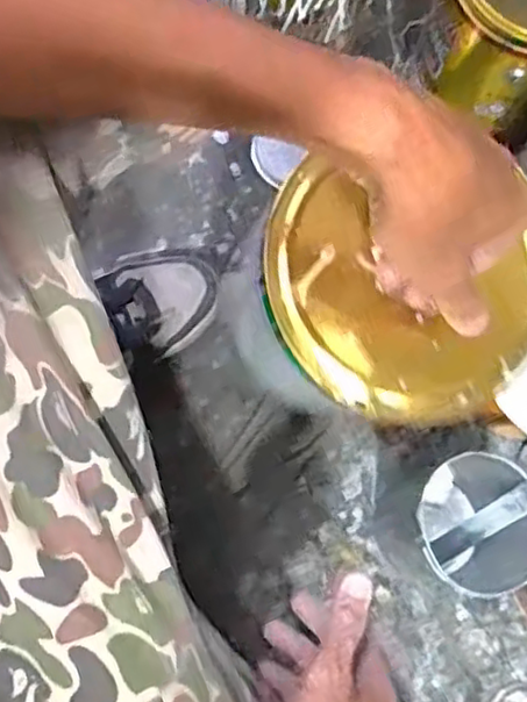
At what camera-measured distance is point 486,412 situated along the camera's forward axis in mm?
751

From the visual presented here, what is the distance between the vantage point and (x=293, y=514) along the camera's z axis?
730 millimetres

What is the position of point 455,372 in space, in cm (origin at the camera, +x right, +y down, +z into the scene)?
(10.1, 1.1, 40.5)

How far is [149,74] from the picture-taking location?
25.9 centimetres

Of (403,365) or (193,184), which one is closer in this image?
(403,365)

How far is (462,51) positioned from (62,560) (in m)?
0.588

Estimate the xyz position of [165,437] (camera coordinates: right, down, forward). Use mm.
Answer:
(-97, 85, 759)

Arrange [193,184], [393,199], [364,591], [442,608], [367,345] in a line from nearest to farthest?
1. [393,199]
2. [367,345]
3. [364,591]
4. [442,608]
5. [193,184]

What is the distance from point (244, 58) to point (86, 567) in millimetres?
256

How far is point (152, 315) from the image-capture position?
70.9cm

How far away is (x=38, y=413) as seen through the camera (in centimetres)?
35.8

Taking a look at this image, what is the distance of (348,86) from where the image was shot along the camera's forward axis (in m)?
0.266

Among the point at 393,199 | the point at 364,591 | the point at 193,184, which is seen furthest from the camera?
the point at 193,184

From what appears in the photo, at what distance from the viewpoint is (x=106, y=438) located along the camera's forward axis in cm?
38.3

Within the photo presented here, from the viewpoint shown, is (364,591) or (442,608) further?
(442,608)

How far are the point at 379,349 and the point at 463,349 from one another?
0.148 feet

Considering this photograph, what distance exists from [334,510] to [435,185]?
1.628ft

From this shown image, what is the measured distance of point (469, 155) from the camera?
11.21 inches

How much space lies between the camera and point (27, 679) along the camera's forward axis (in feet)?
1.282

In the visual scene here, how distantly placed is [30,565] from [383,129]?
0.254 meters

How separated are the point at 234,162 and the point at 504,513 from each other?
1.454 feet

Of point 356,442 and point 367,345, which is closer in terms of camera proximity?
point 367,345

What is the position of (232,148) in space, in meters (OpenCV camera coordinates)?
(-0.035, -0.223, 0.812)
